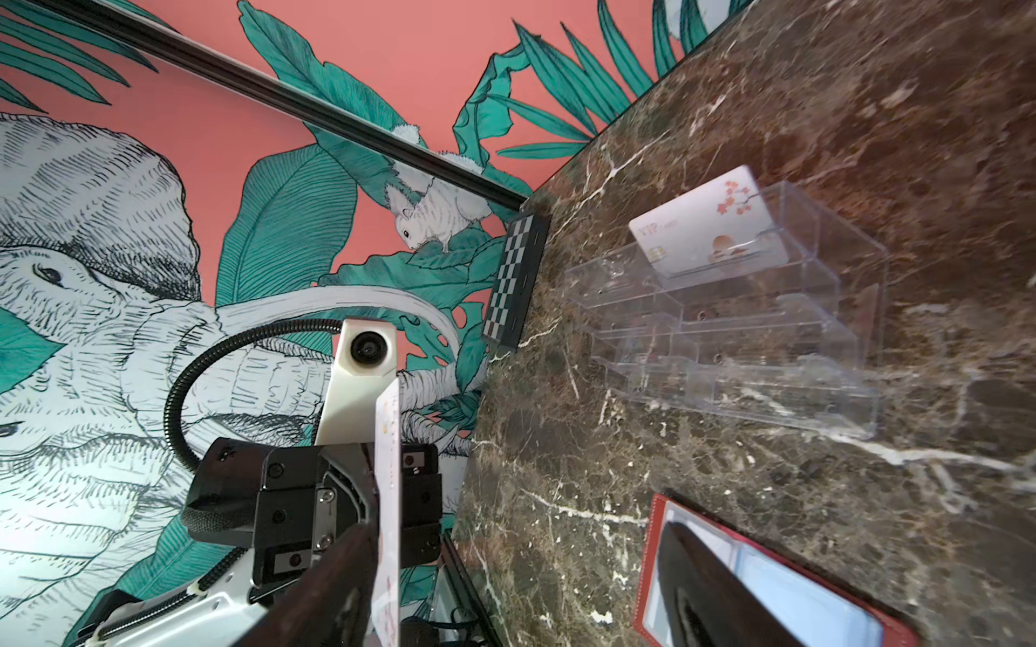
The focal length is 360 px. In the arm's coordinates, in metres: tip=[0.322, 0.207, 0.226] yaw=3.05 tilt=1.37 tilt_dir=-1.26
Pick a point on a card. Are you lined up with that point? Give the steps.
Card: at (703, 230)
Going straight down, the gripper lands at: (914, 587)
Error right in the picture ≈ 0.025 m, ignoring height (the point only appears left of the landing spot because of the viewpoint)
Error up in the picture ≈ 0.163 m
Picture right, in the arm's axes = (cos(yaw), sin(yaw)) = (cos(3.05), sin(3.05)) = (-0.996, 0.091)
Picture up, in the arm's axes = (-sin(yaw), cos(yaw)) = (-0.091, -0.996)
Move = error right × picture right + error up × picture up = 0.025 × (-0.996, 0.091) + 0.163 × (-0.091, -0.996) = (-0.040, -0.160) m
New position = tip + move = (0.322, 0.207) + (-0.040, -0.160) = (0.282, 0.047) m
Distance to move = √((-0.040)² + (-0.160)²) = 0.165 m
Lined up (within 0.02 m)? 0.165 ≥ 0.02, so no
